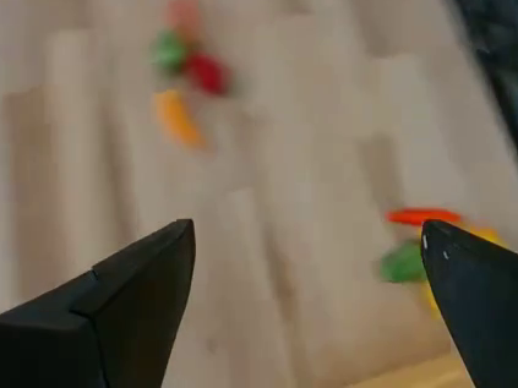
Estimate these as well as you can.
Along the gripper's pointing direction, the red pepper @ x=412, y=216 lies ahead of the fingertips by 7.2in.
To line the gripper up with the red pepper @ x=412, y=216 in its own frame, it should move 3.7in to the right and 3.3in down.
